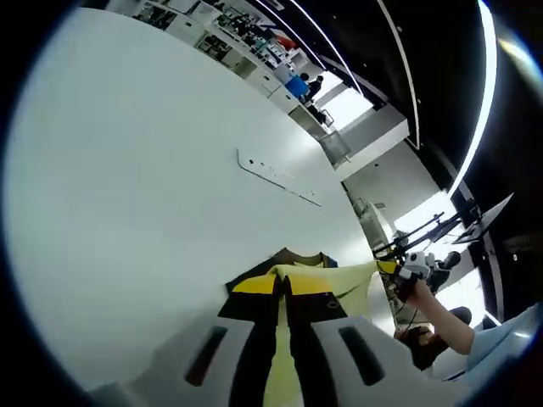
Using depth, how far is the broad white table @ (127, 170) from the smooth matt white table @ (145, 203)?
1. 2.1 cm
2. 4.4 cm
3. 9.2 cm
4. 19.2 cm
2.
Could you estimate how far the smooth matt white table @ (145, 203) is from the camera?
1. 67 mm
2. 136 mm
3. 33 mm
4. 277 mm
2.
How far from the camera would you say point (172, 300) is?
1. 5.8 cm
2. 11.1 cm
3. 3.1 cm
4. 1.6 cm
2.
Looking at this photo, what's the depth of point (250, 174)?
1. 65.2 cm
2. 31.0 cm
2.
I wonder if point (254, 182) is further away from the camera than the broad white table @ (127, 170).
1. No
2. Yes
2.
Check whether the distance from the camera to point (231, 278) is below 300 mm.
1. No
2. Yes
2.
